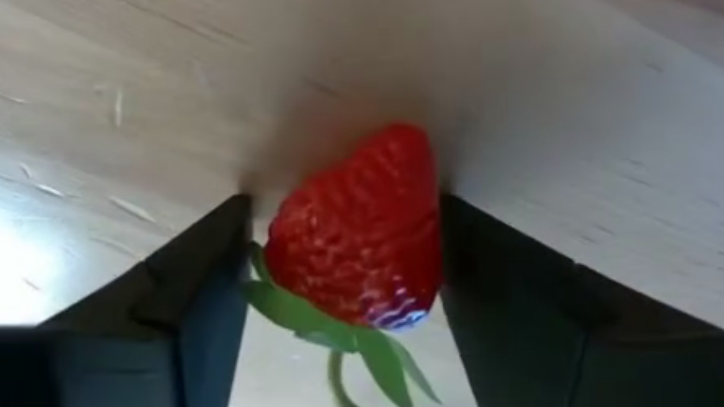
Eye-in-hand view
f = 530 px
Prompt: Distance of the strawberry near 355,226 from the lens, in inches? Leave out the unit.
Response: 3.4

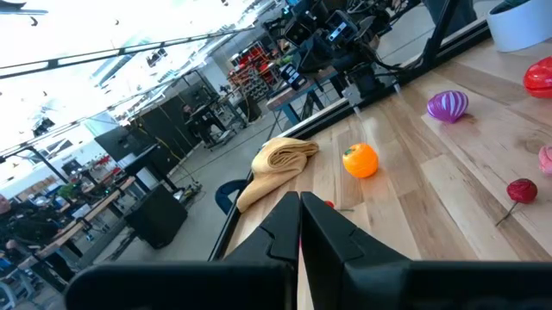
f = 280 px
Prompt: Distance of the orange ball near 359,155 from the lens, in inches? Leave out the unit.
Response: 16.6

